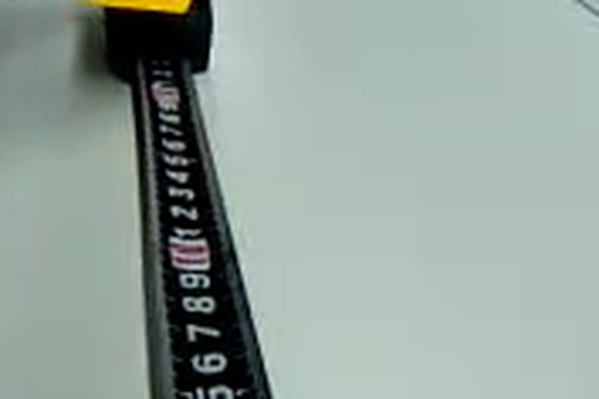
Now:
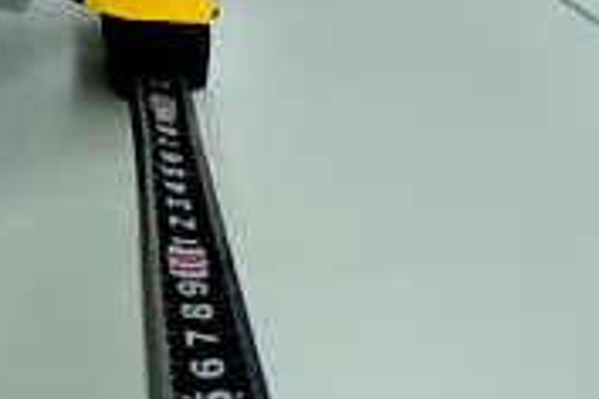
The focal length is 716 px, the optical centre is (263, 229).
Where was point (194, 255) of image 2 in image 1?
[196, 246]
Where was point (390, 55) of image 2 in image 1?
[391, 44]
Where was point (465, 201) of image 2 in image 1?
[460, 186]
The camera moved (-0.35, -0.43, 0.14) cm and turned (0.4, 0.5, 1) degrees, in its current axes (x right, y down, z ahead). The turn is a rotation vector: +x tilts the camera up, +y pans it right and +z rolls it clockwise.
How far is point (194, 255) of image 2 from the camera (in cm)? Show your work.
In image 1: (196, 246)
Lens distortion: small
With the camera's turn undone = (196, 246) rotated by (-0.4, -0.5, -1) degrees = (190, 252)
Disparity in x = 190 − 194 = -4 px, too small to triangulate
Depth ≈ 19.2 cm
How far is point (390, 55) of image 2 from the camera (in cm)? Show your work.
In image 1: (391, 44)
Lens distortion: too large to triangulate
Depth ≈ 31.6 cm
